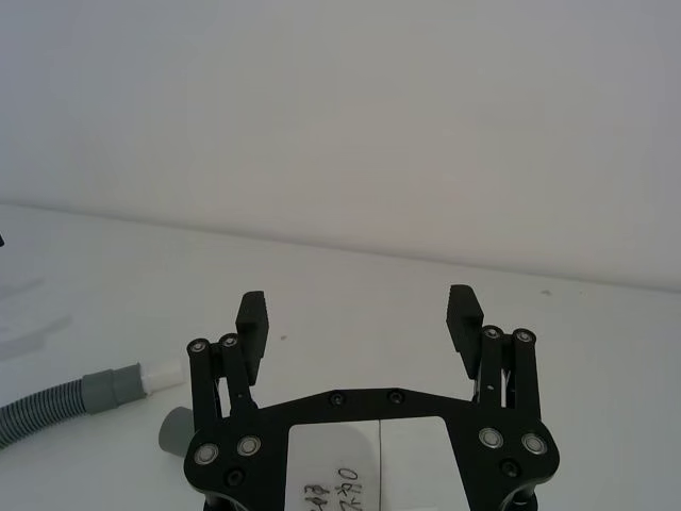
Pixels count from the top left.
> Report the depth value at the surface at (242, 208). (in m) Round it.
The distance between the lens and the surface at (242, 208) is 0.49 metres.
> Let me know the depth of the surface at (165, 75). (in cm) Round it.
The camera sees the surface at (165, 75) at a depth of 43 centimetres.
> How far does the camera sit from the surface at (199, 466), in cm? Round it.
From the viewpoint of this photo, the surface at (199, 466) is 10 centimetres away.
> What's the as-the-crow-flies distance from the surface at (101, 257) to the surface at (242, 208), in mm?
As the crow flies, the surface at (101, 257) to the surface at (242, 208) is 160 millimetres.
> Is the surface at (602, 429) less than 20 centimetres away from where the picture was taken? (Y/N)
N.
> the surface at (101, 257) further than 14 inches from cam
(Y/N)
Y.
